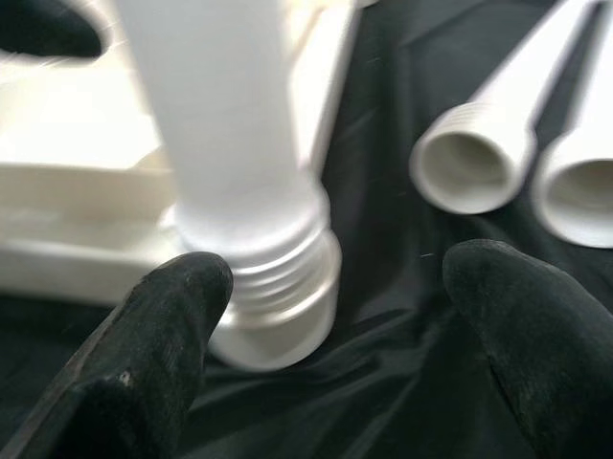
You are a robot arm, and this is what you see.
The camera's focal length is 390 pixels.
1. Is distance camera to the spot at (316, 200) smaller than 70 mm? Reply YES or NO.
NO
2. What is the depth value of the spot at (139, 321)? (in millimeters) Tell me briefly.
Around 63 mm.
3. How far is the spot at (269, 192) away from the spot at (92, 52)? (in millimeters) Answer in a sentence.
The distance is about 93 mm.
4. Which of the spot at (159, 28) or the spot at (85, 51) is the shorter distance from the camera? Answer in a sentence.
It looks like the spot at (159, 28) is nearer.
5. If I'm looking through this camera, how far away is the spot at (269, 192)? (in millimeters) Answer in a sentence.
I'd say 104 mm.
